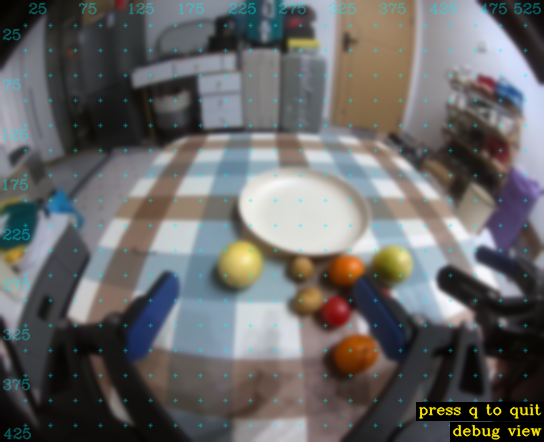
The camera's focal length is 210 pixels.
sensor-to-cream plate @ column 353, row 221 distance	30.4 centimeters
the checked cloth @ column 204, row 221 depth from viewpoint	31.1 centimeters
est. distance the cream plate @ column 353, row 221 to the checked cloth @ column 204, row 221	23.0 centimeters
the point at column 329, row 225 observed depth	30.1 centimeters
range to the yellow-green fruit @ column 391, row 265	19.9 centimeters
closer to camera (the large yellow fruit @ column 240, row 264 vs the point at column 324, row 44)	The large yellow fruit @ column 240, row 264
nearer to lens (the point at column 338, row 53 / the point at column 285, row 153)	The point at column 285, row 153
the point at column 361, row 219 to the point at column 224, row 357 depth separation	13.1 centimeters
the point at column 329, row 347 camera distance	17.2 centimeters
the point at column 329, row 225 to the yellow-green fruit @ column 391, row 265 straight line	11.9 centimeters
